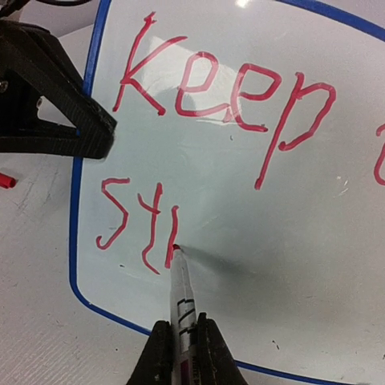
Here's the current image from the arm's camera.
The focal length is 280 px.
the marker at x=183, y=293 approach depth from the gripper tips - 18 millimetres.
